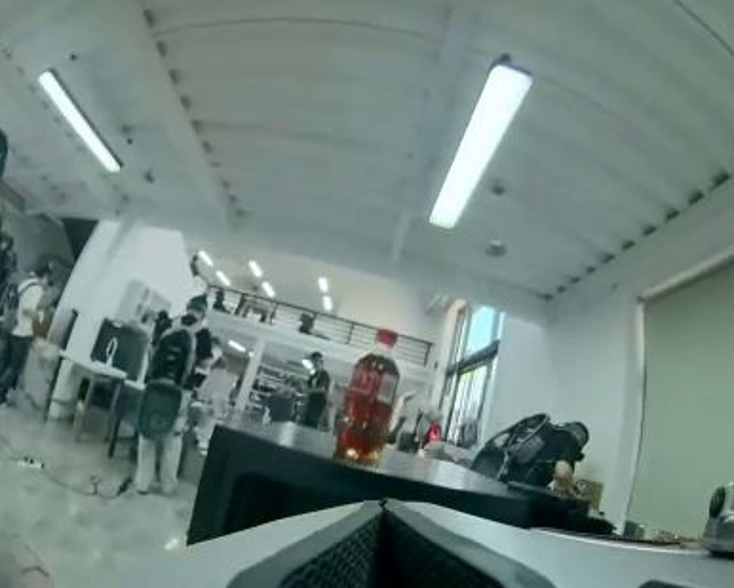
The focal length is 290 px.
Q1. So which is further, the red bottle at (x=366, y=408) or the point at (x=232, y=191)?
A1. The point at (x=232, y=191).

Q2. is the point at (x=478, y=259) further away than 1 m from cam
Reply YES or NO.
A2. YES.

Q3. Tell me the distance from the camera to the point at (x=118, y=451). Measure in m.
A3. About 2.03 m.

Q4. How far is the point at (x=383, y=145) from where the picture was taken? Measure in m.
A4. About 2.04 m.

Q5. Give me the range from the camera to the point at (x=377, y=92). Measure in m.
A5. About 1.67 m.

